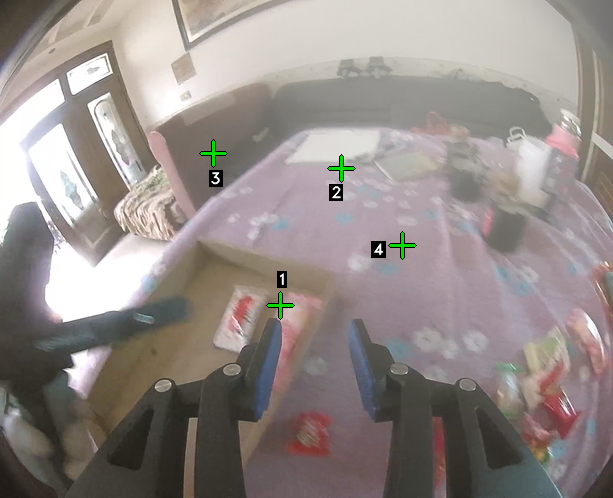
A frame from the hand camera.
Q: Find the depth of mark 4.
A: 0.267m
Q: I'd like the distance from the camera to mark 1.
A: 0.237m
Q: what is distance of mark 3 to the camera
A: 1.225m
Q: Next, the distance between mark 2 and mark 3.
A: 1.131m
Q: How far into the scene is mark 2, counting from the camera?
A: 0.430m
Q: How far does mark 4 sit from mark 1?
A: 0.156m
